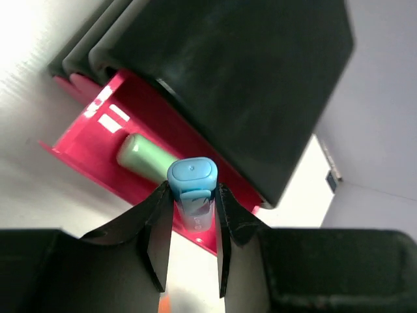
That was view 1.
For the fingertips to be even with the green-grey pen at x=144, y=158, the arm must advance 2.6 centimeters.
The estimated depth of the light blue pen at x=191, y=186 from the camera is 12.2 centimeters.
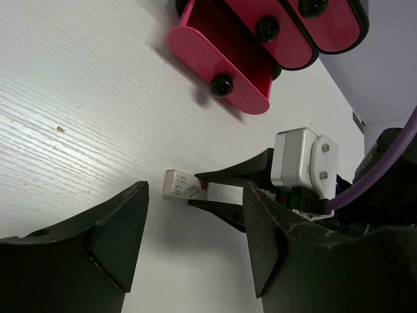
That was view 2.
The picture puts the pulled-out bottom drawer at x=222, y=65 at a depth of 31.7 centimeters.
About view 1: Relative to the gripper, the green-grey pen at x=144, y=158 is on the left.
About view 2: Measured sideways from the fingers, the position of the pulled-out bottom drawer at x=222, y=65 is 2.6 centimeters to the right.
